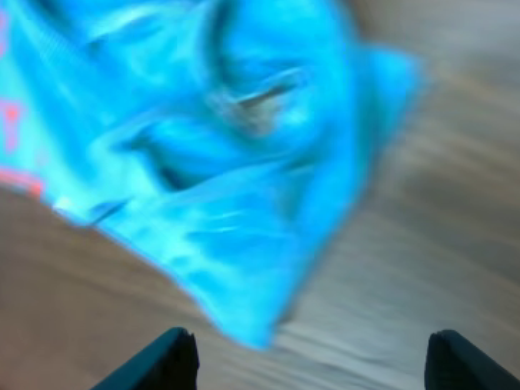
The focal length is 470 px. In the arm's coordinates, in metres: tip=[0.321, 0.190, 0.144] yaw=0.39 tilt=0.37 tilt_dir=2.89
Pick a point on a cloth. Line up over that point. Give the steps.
Cloth: at (189, 107)
Where the gripper would land: (400, 193)
Gap right in the picture ≈ -0.108 m
Gap up in the picture ≈ 0.042 m
Picture right, in the arm's axes = (cos(yaw), sin(yaw)) = (cos(0.39), sin(0.39)) = (0.925, 0.380)
Picture up, in the arm's axes = (-sin(yaw), cos(yaw)) = (-0.380, 0.925)
Move = gap right × picture right + gap up × picture up = -0.108 × (0.925, 0.380) + 0.042 × (-0.380, 0.925) = (-0.116, -0.002) m
Goal = tip + move = (0.321, 0.190) + (-0.116, -0.002) = (0.205, 0.188) m
Distance to move = √((-0.116)² + (-0.002)²) = 0.116 m
Already lined up (within 0.02 m)? 0.116 ≥ 0.02, so no
